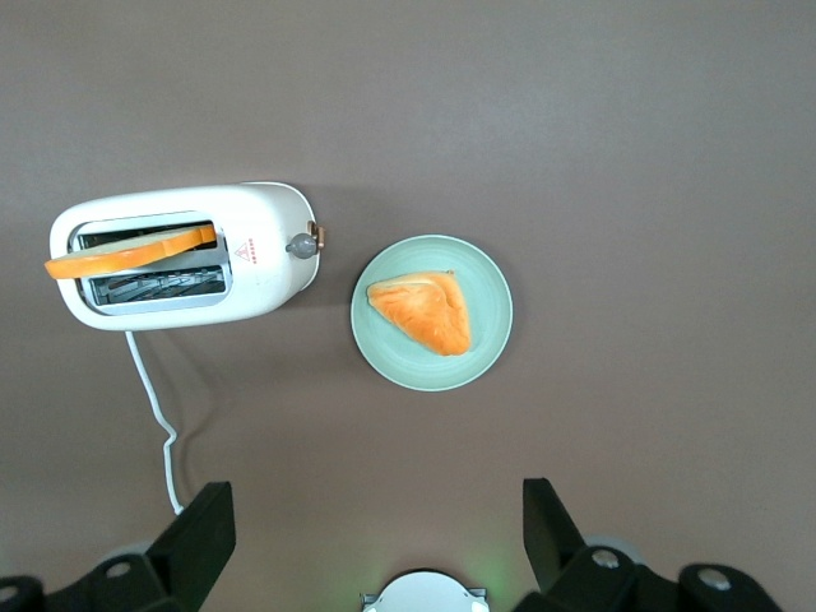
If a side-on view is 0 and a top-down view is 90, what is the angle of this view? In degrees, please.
77 deg
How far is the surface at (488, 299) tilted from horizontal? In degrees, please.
13 deg
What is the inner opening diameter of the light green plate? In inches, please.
7.3 in
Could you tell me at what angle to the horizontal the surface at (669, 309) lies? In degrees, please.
0 deg
